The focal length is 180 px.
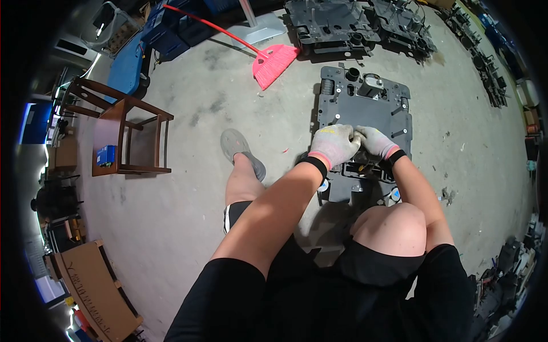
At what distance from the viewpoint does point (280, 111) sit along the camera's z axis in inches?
31.59

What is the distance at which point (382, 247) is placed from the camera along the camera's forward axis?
0.890ft

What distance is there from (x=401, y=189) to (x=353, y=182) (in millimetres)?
278

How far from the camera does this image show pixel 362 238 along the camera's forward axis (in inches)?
13.24

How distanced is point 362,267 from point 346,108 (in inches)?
22.40

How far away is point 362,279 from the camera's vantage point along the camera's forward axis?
287mm

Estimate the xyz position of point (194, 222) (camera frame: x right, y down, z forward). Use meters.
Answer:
(-0.507, 0.228, 0.884)

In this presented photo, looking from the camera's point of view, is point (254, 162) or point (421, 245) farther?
point (254, 162)

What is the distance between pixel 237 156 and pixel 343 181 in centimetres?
43.9

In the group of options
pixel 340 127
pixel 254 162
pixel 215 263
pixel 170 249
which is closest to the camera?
pixel 215 263

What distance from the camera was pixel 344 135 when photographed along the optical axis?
1.237ft

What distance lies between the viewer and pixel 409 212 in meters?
0.276

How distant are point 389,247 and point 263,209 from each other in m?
0.237

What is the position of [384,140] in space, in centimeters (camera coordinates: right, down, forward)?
(28.3, -11.9, 42.9)

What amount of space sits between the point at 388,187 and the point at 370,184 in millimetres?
81

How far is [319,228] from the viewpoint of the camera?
2.686 ft

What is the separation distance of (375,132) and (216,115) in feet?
2.524

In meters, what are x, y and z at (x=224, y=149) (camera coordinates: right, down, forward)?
(-0.289, -0.157, 0.796)

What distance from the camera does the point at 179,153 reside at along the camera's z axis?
866 mm

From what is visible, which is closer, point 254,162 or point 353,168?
point 353,168

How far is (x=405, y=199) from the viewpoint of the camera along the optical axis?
0.377 metres

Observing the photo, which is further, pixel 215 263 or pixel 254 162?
pixel 254 162

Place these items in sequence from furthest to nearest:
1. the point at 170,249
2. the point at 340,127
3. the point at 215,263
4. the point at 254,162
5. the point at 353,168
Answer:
the point at 170,249 > the point at 254,162 > the point at 353,168 > the point at 340,127 > the point at 215,263
